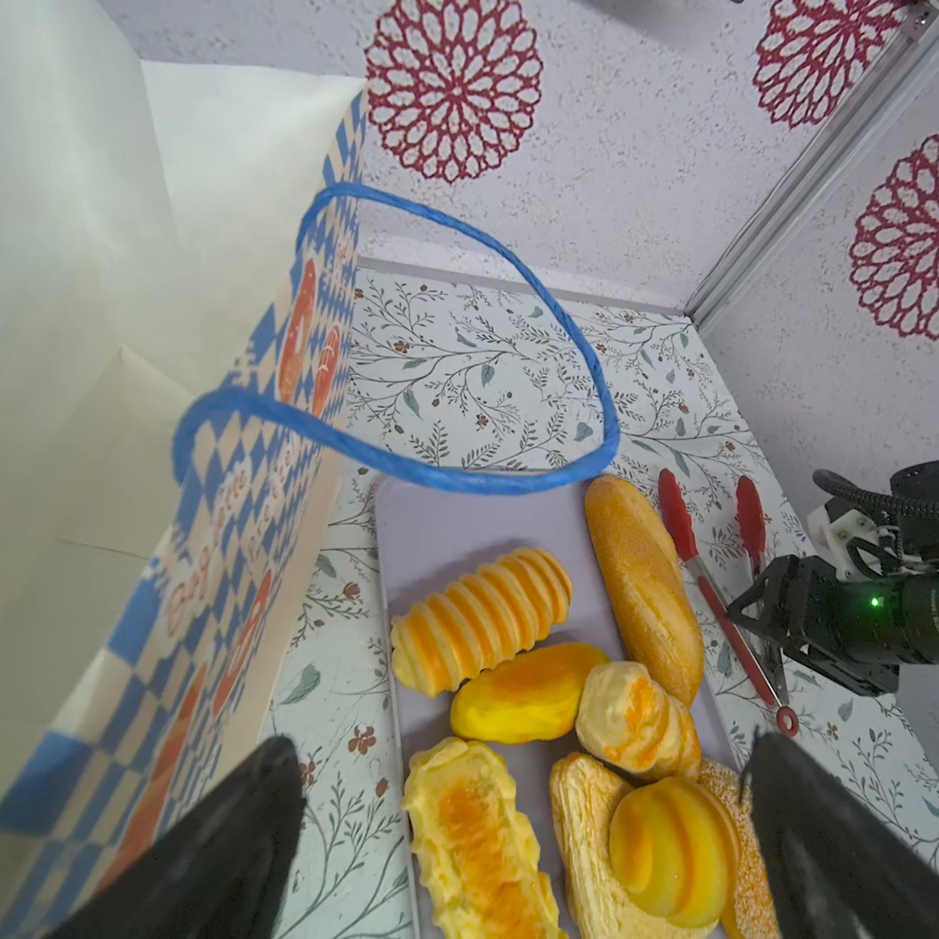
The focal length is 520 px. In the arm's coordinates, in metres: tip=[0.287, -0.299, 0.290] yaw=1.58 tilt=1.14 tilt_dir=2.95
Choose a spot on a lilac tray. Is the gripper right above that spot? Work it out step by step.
Lilac tray: pixel (444, 533)
Spot straight below the gripper: (321, 847)
Gap right in the picture ~ 0.050 m
Gap up in the picture ~ 0.201 m
Picture right, in the arm's axes = (cos(yaw), sin(yaw)) = (cos(1.58), sin(1.58)) = (-0.009, 1.000)
Picture up, in the arm's axes = (-sin(yaw), cos(yaw)) = (-1.000, -0.009)
Move = gap right * picture right + gap up * picture up = 0.050 * (-0.009, 1.000) + 0.201 * (-1.000, -0.009) = (-0.201, 0.048) m
Goal = tip + move = (0.287, -0.299) + (-0.201, 0.048) = (0.086, -0.251) m
Distance to move = sqrt((-0.201)**2 + 0.048**2) = 0.207 m
Lined up (within 0.02 m)? 0.207 >= 0.02, so no
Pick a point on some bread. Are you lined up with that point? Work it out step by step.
Bread: pixel (631, 542)
Spot straight below the gripper: (321, 847)
Gap right in the picture ~ 0.201 m
Gap up in the picture ~ 0.201 m
Picture right, in the arm's axes = (cos(yaw), sin(yaw)) = (cos(1.58), sin(1.58)) = (-0.009, 1.000)
Picture up, in the arm's axes = (-sin(yaw), cos(yaw)) = (-1.000, -0.009)
Move = gap right * picture right + gap up * picture up = 0.201 * (-0.009, 1.000) + 0.201 * (-1.000, -0.009) = (-0.203, 0.199) m
Goal = tip + move = (0.287, -0.299) + (-0.203, 0.199) = (0.084, -0.100) m
Distance to move = sqrt((-0.203)**2 + 0.199**2) = 0.284 m
Lined up (within 0.02 m)? 0.284 >= 0.02, so no
